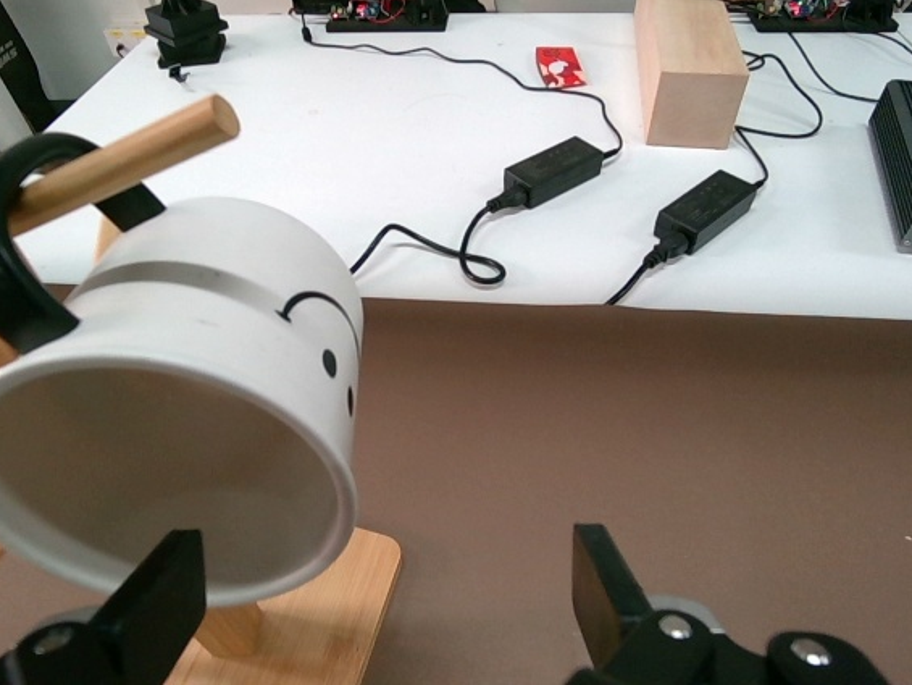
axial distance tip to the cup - 2.8 cm
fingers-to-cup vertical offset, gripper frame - up by 3.2 cm
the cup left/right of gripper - left
